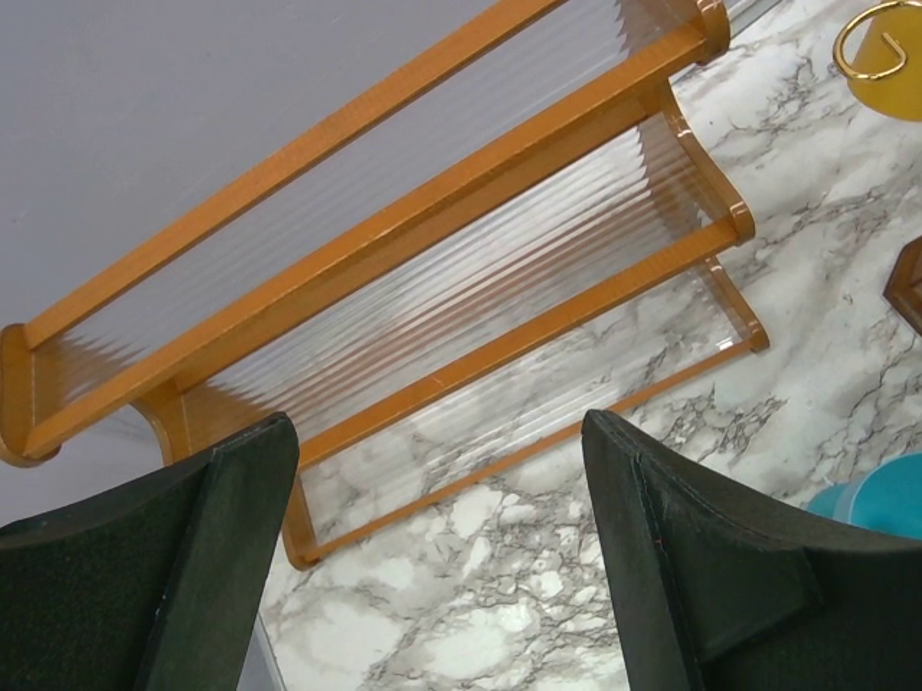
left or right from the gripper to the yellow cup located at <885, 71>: Right.
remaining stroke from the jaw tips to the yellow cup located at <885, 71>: 19.3 cm.
